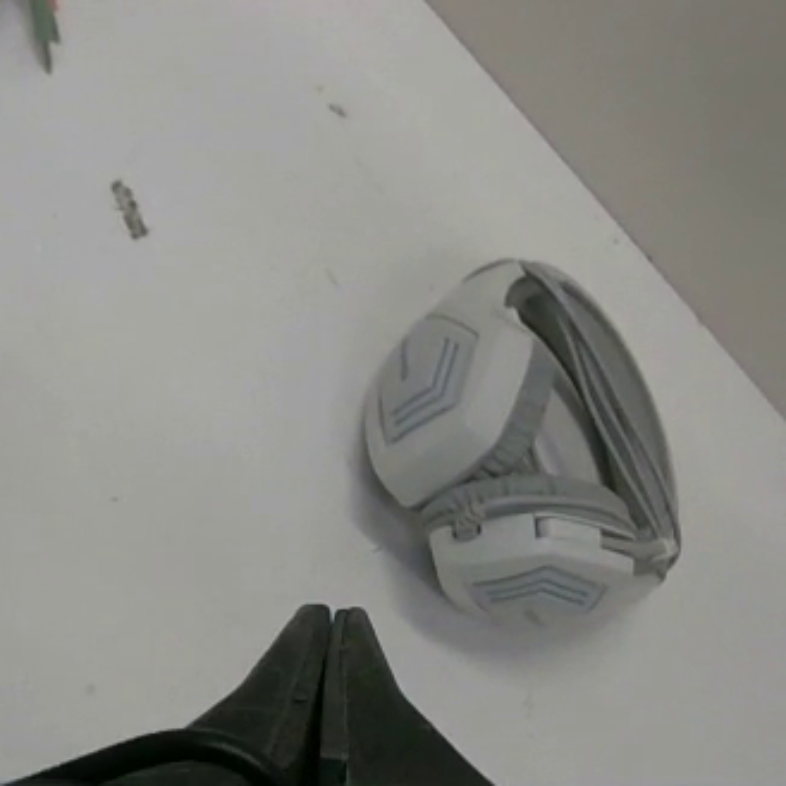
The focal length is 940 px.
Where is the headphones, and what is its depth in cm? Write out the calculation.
Pixel: (514, 428)
Endpoints: (439, 303), (614, 605)
Size in pixels = sqrt((614 - 439)^2 + (605 - 303)^2) = 349 px
Real size: about 17.0 cm
Distance = focal length * real size / size in pixels = 940 * 17.0 / 349 = 45.8 cm
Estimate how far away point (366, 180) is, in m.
0.546
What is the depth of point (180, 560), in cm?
41.1
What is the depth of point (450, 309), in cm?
46.4
